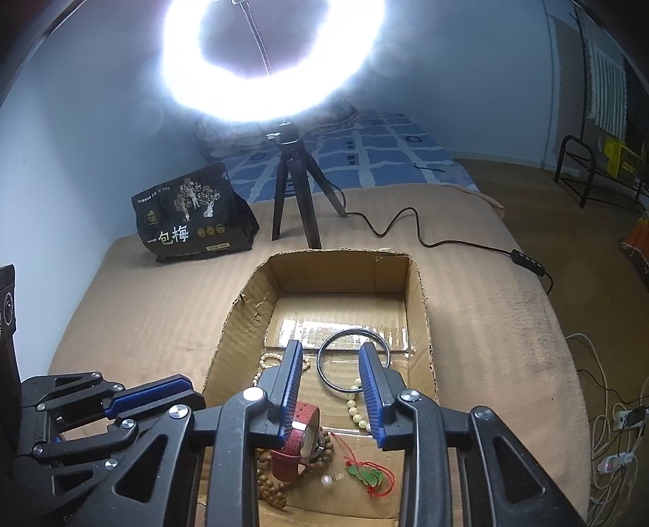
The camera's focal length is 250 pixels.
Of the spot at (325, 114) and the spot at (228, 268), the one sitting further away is the spot at (325, 114).
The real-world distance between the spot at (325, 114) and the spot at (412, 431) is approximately 1075 mm.
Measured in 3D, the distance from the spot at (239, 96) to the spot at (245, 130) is 831 mm.
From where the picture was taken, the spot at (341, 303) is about 288 mm away.
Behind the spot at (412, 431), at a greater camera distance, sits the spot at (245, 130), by 826 mm.
